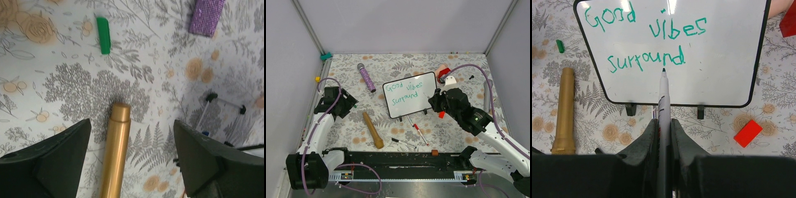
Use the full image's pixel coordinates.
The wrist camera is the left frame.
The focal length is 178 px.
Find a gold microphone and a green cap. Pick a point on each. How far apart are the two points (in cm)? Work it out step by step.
Gold microphone: at (116, 153), depth ≈ 24.4 cm
Green cap: at (103, 35), depth ≈ 20.5 cm
Gap across the image ≈ 14.9 cm
Depth gap = 24.4 − 20.5 = 3.9 cm
Total distance = √(gap across the image² + depth gap²) = √(14.9² + 3.9²) = 15.4 cm
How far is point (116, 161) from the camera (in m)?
0.248
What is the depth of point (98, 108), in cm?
24.3
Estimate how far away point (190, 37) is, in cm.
28.0
